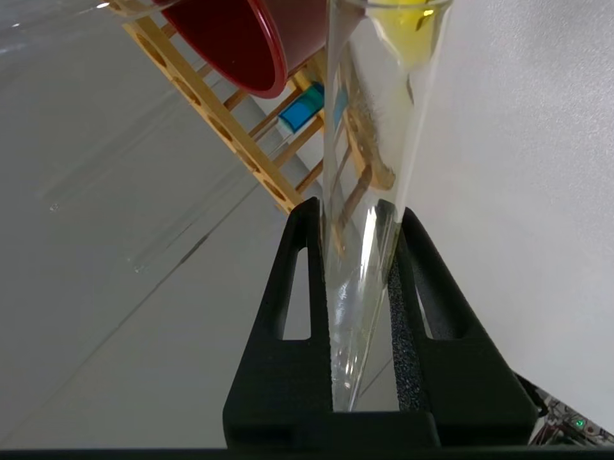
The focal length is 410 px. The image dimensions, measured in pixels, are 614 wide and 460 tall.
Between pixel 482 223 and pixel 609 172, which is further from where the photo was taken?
pixel 482 223

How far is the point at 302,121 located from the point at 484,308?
306 mm

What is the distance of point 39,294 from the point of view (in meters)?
0.446

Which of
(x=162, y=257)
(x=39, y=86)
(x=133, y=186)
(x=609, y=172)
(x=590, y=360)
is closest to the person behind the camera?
(x=609, y=172)

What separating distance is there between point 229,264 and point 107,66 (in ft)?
0.873

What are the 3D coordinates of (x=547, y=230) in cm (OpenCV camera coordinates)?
(14.7, 0.0, 24.8)

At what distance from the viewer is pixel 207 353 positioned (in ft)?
1.855

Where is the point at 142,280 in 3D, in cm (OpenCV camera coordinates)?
(-19.5, 6.0, 49.4)

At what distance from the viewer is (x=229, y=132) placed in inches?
10.11

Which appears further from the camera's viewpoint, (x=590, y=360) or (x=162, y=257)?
(x=162, y=257)

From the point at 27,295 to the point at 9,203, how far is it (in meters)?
0.101

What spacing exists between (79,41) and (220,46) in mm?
313

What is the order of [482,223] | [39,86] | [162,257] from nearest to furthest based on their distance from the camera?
[482,223]
[39,86]
[162,257]

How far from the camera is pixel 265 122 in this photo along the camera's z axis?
0.315 m

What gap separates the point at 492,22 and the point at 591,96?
49 mm

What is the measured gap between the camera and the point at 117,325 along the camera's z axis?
0.495 m

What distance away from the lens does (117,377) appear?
51.2 cm

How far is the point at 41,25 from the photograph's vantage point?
1.229 feet

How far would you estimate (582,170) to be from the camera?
0.189 m

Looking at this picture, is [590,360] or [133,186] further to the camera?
[133,186]

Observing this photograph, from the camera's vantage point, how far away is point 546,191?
0.723 ft

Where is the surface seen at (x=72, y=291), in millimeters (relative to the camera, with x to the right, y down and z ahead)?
(-259, 68, 461)

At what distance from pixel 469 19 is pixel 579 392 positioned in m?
0.435
